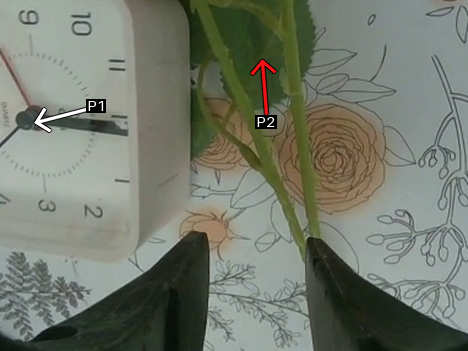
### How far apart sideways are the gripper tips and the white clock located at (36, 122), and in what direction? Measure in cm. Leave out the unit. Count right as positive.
-6.8

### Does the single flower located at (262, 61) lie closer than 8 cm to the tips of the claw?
Yes.

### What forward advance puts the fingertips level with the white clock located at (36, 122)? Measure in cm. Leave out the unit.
2.7

